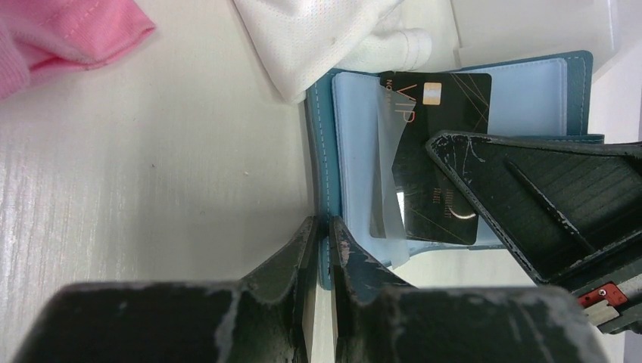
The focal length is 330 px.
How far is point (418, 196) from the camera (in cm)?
16.4
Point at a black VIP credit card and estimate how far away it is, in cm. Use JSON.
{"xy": [451, 94], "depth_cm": 15.8}
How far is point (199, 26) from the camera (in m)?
0.121
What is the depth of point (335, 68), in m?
0.144
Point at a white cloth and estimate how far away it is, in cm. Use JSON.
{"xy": [315, 35], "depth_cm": 13.1}
